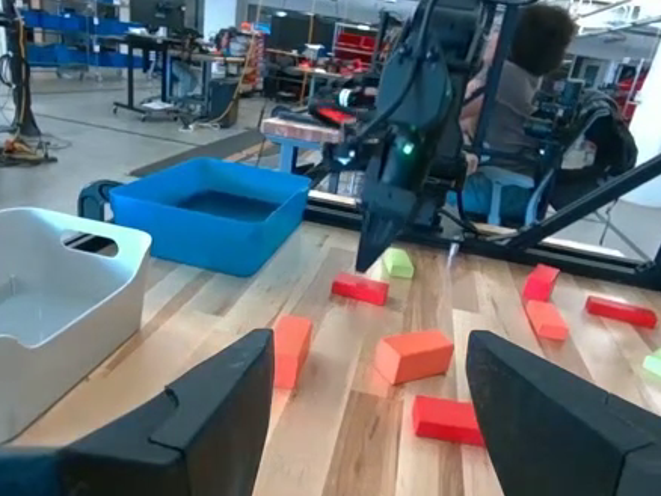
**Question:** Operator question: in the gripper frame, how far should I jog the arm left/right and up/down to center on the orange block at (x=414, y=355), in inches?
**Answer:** 2.1 in right, 5.8 in down

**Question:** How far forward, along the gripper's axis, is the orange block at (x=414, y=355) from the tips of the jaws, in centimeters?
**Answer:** 25.9 cm

